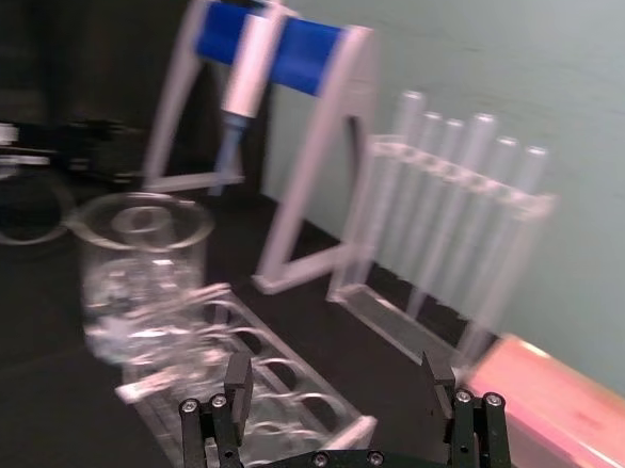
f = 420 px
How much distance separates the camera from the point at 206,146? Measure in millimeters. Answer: about 1004 millimeters
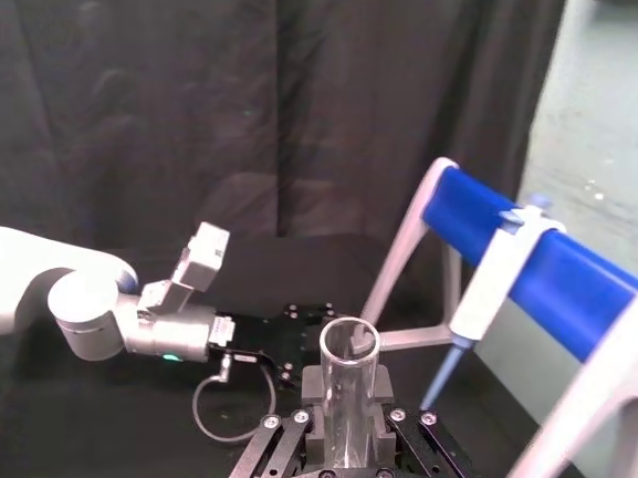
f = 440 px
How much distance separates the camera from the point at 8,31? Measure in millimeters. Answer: about 616 millimeters
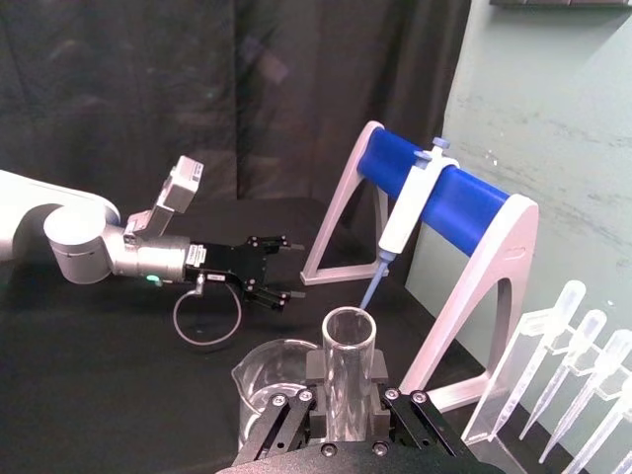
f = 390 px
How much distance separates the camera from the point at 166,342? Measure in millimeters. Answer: about 502 millimeters
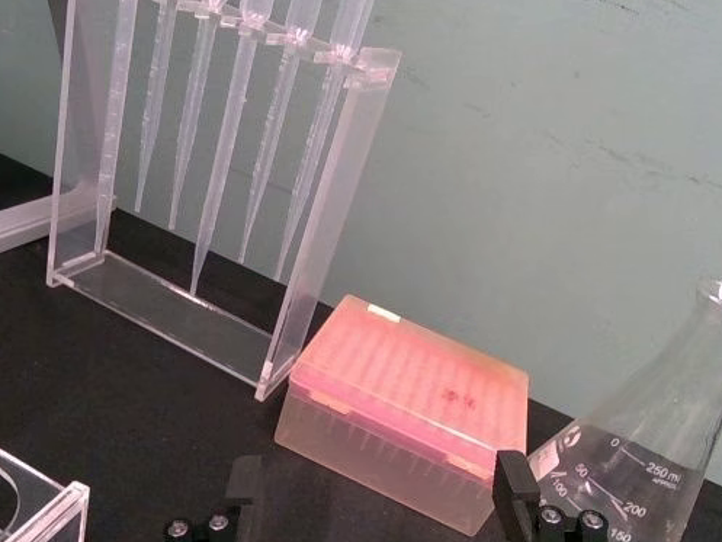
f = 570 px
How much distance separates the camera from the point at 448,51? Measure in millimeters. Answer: about 603 millimeters
